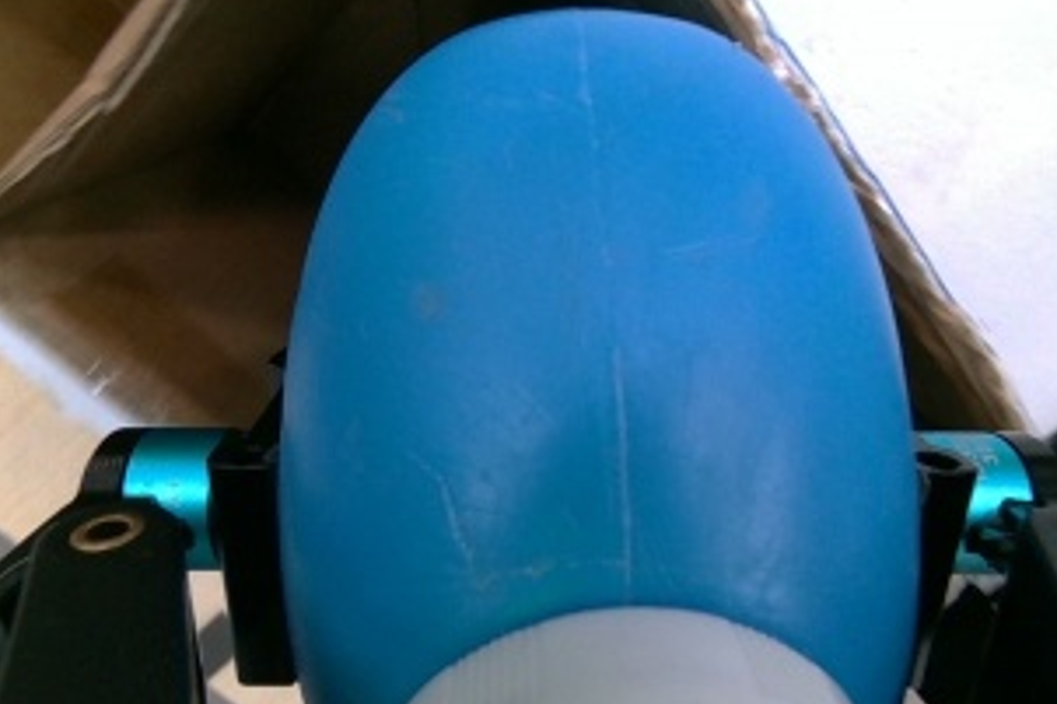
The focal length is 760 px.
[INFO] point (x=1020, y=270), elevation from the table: 0.0 centimetres
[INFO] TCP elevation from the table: 16.8 centimetres
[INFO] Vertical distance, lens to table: 26.9 centimetres
